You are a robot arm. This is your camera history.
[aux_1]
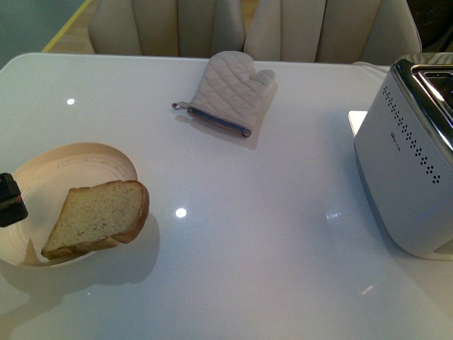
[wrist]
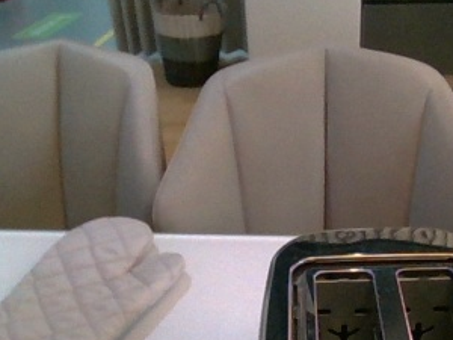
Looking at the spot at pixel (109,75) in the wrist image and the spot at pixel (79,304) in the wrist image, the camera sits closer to the spot at pixel (79,304) in the wrist image.
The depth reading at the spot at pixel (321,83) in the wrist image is 0.916 metres.
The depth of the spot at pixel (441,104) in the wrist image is 0.853 metres.
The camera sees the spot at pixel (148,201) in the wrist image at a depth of 0.896 metres.
